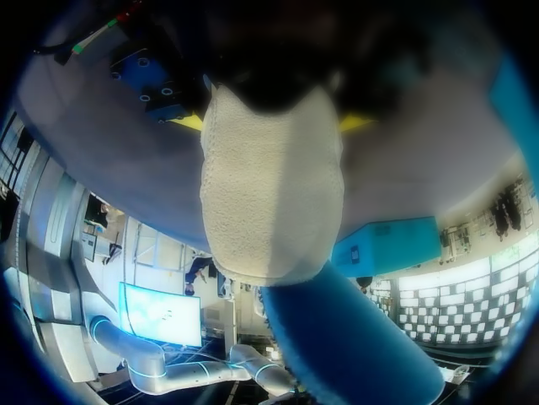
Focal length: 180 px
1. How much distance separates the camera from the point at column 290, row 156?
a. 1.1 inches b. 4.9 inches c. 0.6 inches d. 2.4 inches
d
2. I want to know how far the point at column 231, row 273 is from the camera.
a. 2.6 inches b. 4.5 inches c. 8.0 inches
a
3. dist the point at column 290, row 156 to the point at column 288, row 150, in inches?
0.1 inches.
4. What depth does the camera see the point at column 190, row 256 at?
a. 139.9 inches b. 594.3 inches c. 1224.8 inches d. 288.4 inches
a
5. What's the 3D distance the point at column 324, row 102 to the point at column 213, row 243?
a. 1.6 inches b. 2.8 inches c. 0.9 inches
b
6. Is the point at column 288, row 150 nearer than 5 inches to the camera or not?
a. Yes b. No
a
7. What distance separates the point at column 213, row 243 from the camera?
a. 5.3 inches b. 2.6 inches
b
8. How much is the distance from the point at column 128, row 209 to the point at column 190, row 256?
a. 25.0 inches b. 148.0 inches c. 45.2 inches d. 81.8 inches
b
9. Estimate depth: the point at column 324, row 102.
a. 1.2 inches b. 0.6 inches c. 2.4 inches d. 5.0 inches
c
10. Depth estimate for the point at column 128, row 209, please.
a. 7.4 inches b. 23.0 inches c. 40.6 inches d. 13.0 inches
d
